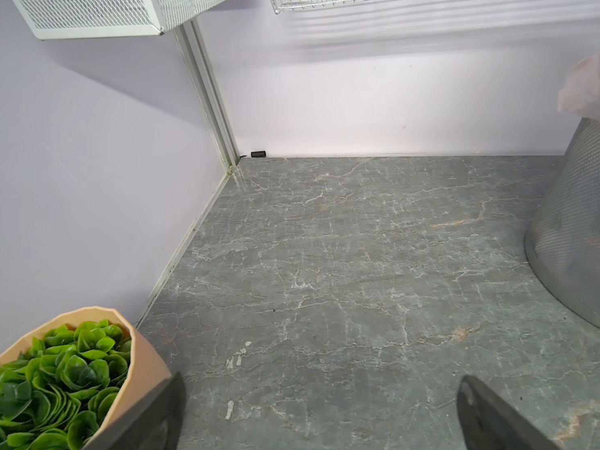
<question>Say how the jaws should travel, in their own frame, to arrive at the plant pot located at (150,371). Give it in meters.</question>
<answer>You'd move 0.141 m left, 0.116 m down and 0.107 m forward.</answer>
